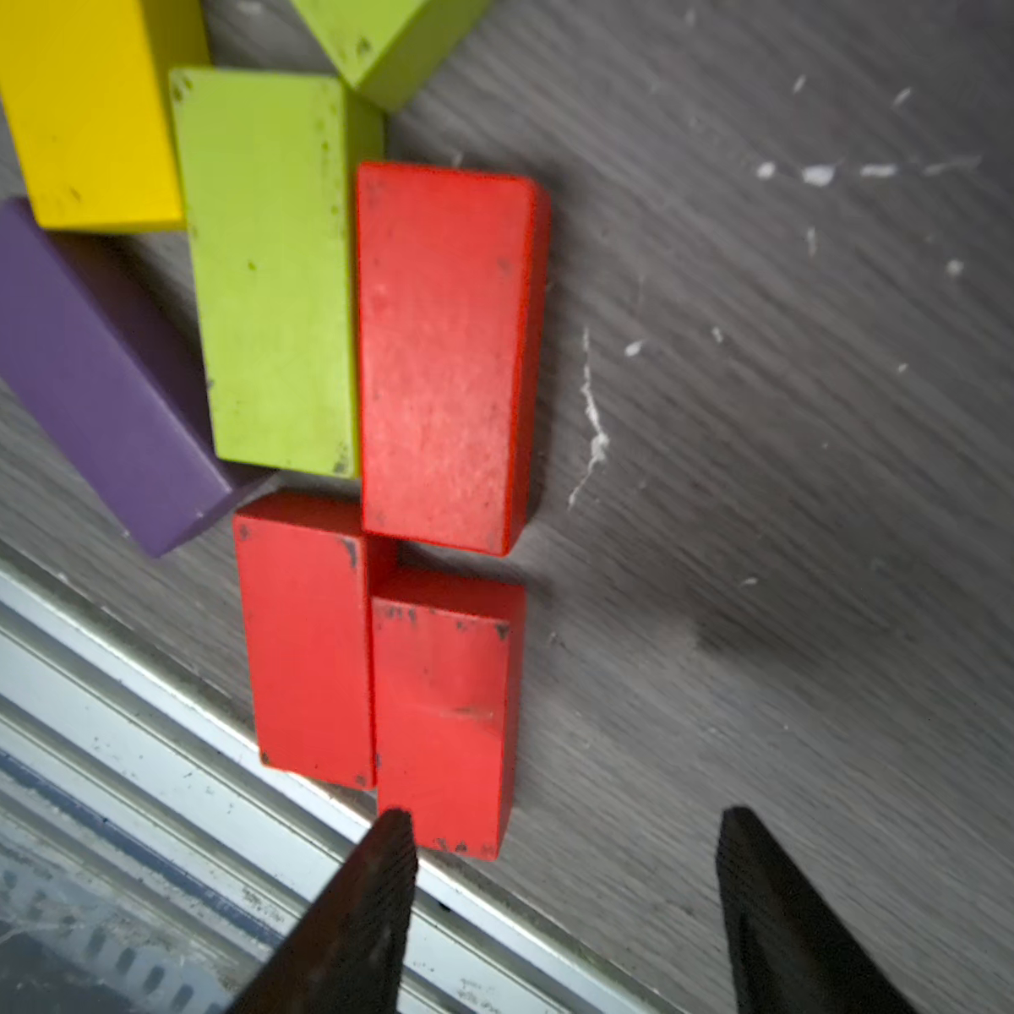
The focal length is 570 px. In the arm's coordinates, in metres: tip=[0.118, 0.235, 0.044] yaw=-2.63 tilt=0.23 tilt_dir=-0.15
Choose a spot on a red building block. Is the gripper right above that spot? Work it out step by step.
Red building block: pixel (449, 624)
Going straight down, the gripper lands at: (610, 705)
Gap right in the picture ≈ -0.029 m
Gap up in the picture ≈ 0.023 m
Picture right, in the arm's axes = (cos(yaw), sin(yaw)) = (cos(-2.63), sin(-2.63)) = (-0.872, -0.490)
Picture up, in the arm's axes = (-sin(yaw), cos(yaw)) = (0.490, -0.872)
Move = gap right × picture right + gap up × picture up = -0.029 × (-0.872, -0.490) + 0.023 × (0.490, -0.872) = (0.037, -0.006) m
Target = tip + move = (0.118, 0.235) + (0.037, -0.006) = (0.155, 0.229) m
Distance to move = √(0.037² + (-0.006)²) = 0.037 m
Lined up (within 0.02 m)? 0.037 ≥ 0.02, so no
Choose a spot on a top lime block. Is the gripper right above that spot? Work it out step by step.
Top lime block: pixel (388, 40)
Going straight down, the gripper lands at: (610, 705)
Gap right in the picture ≈ -0.031 m
Gap up in the picture ≈ 0.112 m
Picture right, in the arm's axes = (cos(yaw), sin(yaw)) = (cos(-2.63), sin(-2.63)) = (-0.872, -0.490)
Picture up, in the arm's axes = (-sin(yaw), cos(yaw)) = (0.490, -0.872)
Move = gap right × picture right + gap up × picture up = -0.031 × (-0.872, -0.490) + 0.112 × (0.490, -0.872) = (0.082, -0.082) m
Target = tip + move = (0.118, 0.235) + (0.082, -0.082) = (0.200, 0.153) m
Distance to move = √(0.082² + (-0.082)²) = 0.116 m
Lined up (within 0.02 m)? 0.116 ≥ 0.02, so no
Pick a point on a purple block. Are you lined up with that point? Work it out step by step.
Purple block: pixel (61, 322)
Going straight down, the gripper lands at: (610, 705)
Gap right in the picture ≈ -0.099 m
Gap up in the picture ≈ 0.075 m
Picture right, in the arm's axes = (cos(yaw), sin(yaw)) = (cos(-2.63), sin(-2.63)) = (-0.872, -0.490)
Picture up, in the arm's axes = (-sin(yaw), cos(yaw)) = (0.490, -0.872)
Move = gap right × picture right + gap up × picture up = -0.099 × (-0.872, -0.490) + 0.075 × (0.490, -0.872) = (0.123, -0.017) m
Target = tip + move = (0.118, 0.235) + (0.123, -0.017) = (0.241, 0.218) m
Distance to move = √(0.123² + (-0.017)²) = 0.124 m
Lined up (within 0.02 m)? 0.124 ≥ 0.02, so no
